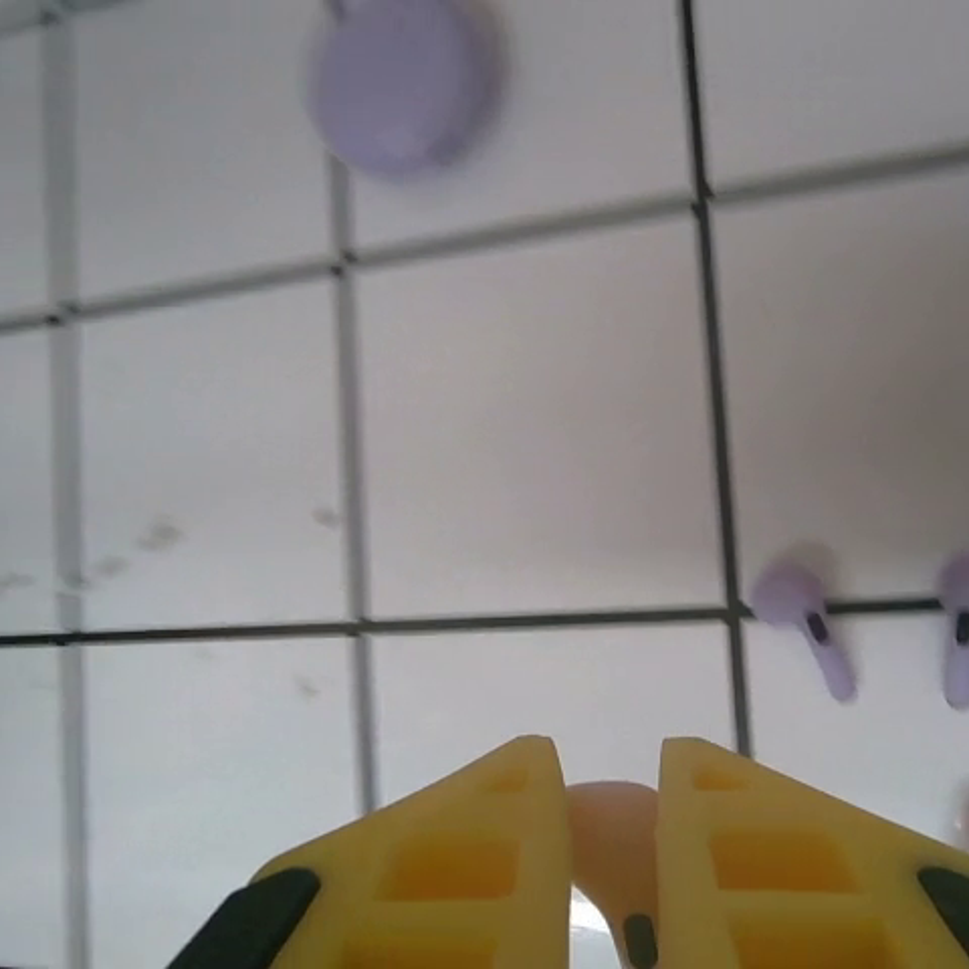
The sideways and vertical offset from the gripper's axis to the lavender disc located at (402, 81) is 51 mm to the left and 76 mm up.
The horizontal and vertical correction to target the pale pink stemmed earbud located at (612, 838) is 0 mm to the left and 5 mm down.
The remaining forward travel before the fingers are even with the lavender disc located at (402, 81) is 153 mm.
